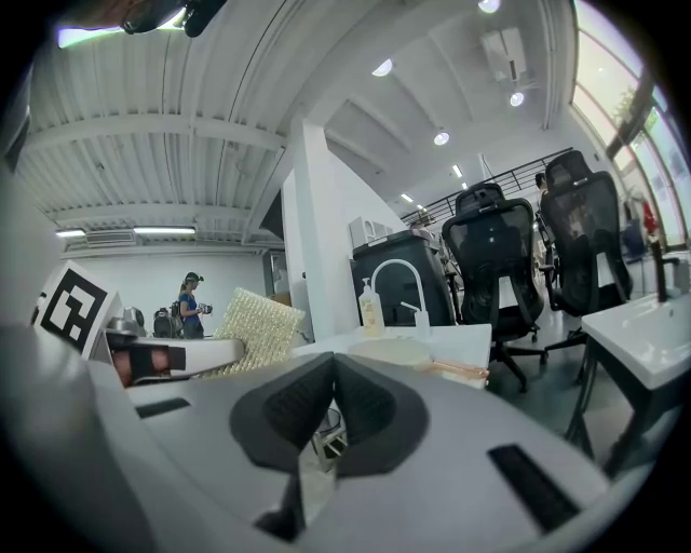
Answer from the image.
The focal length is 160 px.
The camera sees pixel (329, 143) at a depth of 392 cm.
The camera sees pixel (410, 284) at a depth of 89 cm.
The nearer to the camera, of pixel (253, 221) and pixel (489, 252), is pixel (489, 252).
